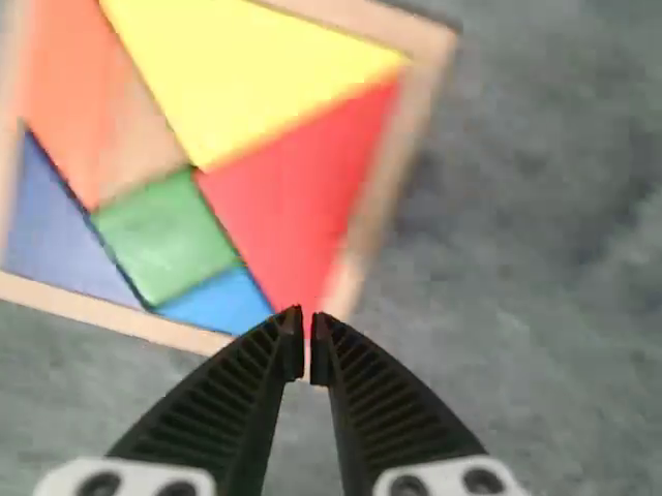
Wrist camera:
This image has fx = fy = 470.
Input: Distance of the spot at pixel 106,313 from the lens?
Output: The estimated depth of the spot at pixel 106,313 from the camera is 15.8 cm.
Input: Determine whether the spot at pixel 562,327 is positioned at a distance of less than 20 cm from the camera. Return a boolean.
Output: True
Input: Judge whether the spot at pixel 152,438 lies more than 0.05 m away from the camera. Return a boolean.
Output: True
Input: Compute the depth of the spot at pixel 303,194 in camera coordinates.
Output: The spot at pixel 303,194 lies at roughly 14.2 cm from the camera.
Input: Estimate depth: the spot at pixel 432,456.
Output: In camera coordinates, the spot at pixel 432,456 has a depth of 8.0 cm.
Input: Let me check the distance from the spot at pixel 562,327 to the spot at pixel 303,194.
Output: As the crow flies, the spot at pixel 562,327 to the spot at pixel 303,194 is 10.0 cm.
